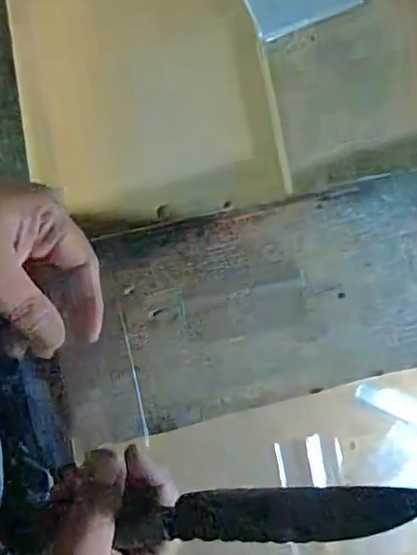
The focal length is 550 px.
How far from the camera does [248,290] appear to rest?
1.598 ft

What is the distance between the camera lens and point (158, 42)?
1.938 ft

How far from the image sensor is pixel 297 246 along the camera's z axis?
0.491 m

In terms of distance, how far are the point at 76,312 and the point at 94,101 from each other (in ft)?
1.253

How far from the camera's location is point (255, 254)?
489mm

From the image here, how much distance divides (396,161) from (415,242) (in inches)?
3.43

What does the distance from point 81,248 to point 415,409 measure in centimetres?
39.3

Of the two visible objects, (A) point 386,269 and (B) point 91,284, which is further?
(A) point 386,269

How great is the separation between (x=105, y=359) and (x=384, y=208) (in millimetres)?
285

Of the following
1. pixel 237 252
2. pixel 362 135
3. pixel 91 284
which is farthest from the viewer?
pixel 362 135

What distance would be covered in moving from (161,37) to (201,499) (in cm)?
48.3

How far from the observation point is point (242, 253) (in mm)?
488

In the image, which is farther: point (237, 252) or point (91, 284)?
point (237, 252)

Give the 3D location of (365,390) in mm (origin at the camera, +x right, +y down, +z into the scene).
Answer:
(155, 111, 539)

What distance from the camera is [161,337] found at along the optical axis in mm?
482

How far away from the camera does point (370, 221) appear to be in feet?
1.639

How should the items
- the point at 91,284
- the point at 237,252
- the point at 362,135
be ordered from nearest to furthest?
the point at 91,284 → the point at 237,252 → the point at 362,135

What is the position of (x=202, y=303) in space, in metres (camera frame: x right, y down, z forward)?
(-0.005, 0.023, 0.483)

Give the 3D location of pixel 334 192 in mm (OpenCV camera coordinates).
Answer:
(115, -77, 502)

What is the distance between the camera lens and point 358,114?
54.3cm

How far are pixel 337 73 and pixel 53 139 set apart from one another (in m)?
0.320

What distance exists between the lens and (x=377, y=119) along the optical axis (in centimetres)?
54.5
